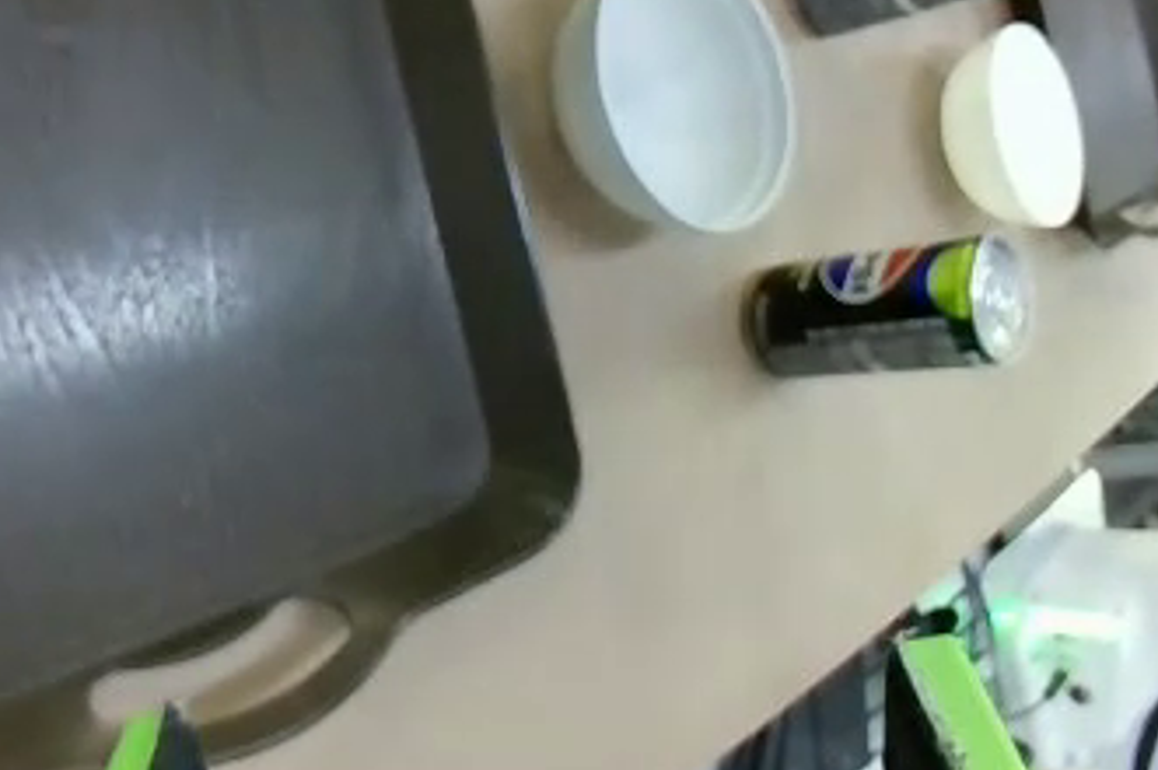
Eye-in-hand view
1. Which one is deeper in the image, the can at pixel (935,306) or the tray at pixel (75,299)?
the can
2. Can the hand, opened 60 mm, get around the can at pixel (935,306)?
yes
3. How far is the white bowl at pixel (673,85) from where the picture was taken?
517 mm
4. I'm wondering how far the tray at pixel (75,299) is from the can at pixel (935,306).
315 mm
